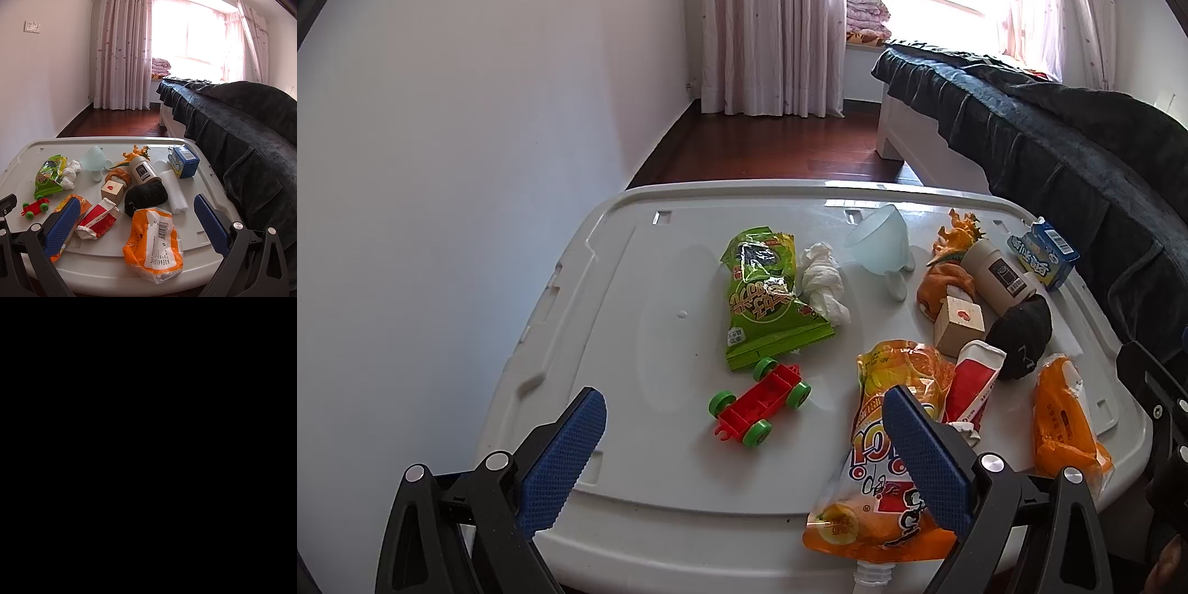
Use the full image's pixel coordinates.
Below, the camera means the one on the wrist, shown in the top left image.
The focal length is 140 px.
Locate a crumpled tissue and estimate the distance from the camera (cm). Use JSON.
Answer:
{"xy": [70, 174], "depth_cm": 28.5}

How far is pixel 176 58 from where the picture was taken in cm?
210.3

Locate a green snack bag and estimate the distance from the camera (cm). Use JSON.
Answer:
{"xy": [48, 177], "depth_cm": 24.5}

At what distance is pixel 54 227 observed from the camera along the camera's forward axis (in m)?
0.058

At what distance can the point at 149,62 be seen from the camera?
1.669 m

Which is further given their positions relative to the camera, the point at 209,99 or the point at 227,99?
the point at 209,99

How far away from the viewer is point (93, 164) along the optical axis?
30.6 centimetres

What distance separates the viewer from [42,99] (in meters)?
0.735

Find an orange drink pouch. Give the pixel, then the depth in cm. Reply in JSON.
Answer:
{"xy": [84, 204], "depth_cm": 21.0}

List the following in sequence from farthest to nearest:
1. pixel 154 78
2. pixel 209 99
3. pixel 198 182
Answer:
1. pixel 154 78
2. pixel 209 99
3. pixel 198 182

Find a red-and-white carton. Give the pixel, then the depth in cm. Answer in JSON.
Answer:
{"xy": [98, 220], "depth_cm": 19.2}

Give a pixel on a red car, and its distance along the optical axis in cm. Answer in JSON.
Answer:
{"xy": [34, 207], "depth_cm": 19.7}

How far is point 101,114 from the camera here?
5.805 feet

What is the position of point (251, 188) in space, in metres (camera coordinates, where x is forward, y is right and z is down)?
(0.245, 0.236, 0.083)

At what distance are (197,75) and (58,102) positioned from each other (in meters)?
2.358

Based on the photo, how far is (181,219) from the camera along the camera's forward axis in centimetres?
23.9

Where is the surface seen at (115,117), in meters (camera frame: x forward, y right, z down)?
(1.699, -0.405, -0.398)

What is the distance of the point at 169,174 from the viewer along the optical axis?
32.6 centimetres

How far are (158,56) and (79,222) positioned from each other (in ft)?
7.815

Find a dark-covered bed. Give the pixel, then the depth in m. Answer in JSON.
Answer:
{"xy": [249, 137], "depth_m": 0.282}

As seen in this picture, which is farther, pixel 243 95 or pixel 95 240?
pixel 243 95

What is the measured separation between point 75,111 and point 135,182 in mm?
1391

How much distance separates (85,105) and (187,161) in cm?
177.5
